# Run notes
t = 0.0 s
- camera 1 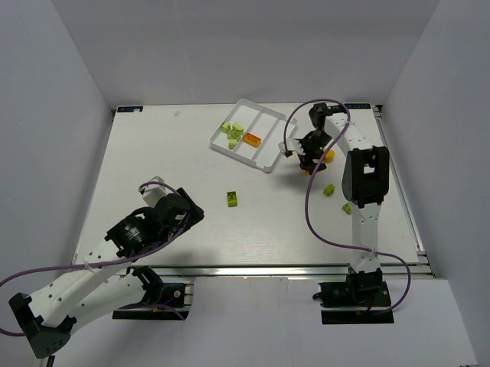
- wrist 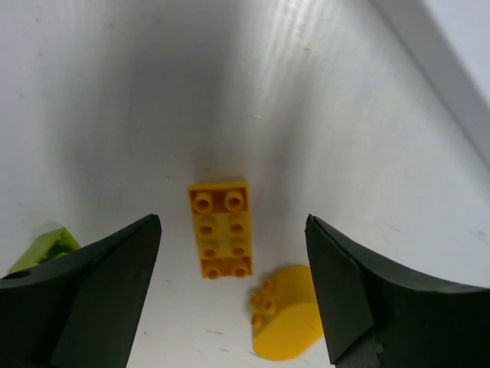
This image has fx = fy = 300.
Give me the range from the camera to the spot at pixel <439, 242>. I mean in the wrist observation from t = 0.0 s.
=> 19.8 centimeters
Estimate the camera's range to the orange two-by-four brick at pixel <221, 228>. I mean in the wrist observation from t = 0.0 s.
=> 16.2 centimeters
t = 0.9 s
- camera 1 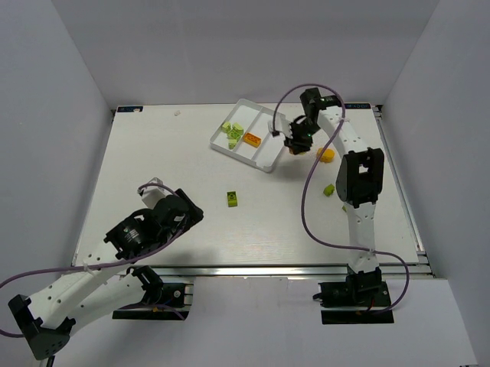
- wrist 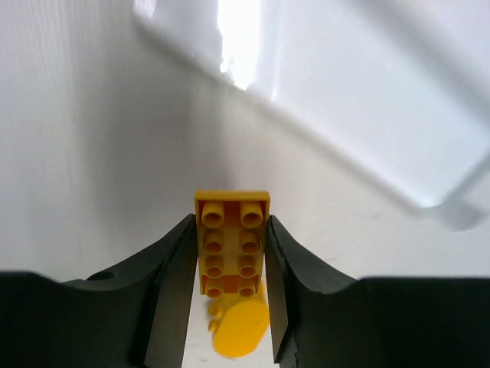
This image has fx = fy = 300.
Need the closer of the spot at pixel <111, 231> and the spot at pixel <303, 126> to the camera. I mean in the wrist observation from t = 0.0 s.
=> the spot at pixel <303, 126>
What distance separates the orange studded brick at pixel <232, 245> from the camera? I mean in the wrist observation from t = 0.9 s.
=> 14.0 centimeters
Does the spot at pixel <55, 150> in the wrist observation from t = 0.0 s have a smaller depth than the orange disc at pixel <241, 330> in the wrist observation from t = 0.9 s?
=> yes
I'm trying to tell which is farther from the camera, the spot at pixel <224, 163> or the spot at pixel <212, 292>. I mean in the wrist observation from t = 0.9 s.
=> the spot at pixel <224, 163>
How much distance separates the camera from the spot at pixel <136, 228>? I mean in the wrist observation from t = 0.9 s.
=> 21.9 centimeters
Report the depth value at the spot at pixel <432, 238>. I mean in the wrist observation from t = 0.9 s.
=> 26.6 centimeters
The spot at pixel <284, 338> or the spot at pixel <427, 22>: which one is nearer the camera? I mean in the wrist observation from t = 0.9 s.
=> the spot at pixel <284, 338>
